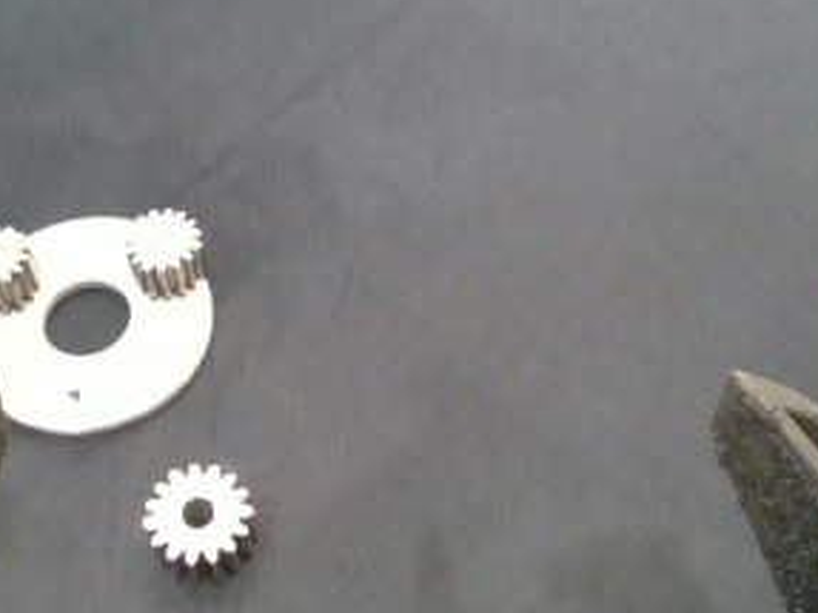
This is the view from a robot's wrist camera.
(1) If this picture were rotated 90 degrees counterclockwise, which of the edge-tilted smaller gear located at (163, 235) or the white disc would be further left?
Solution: the edge-tilted smaller gear
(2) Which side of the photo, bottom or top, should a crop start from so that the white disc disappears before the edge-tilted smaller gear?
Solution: bottom
